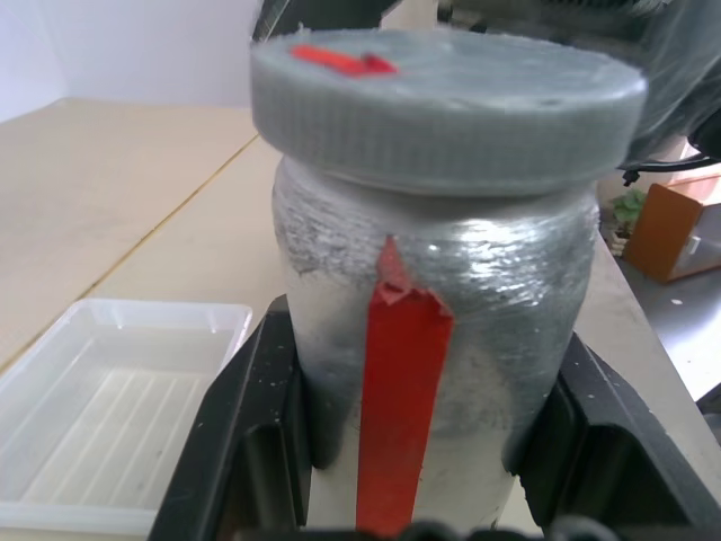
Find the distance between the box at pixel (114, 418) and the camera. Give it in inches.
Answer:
8.8 inches, roughly.
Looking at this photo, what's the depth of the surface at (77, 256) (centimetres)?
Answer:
It's about 35.9 centimetres away.
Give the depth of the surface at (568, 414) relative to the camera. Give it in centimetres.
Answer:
Close to 6.2 centimetres.
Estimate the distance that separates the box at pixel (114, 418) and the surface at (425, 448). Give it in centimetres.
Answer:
Estimated: 21.8 centimetres.
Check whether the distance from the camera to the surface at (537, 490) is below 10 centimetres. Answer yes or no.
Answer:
yes
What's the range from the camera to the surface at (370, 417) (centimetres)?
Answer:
Maybe 6.0 centimetres.
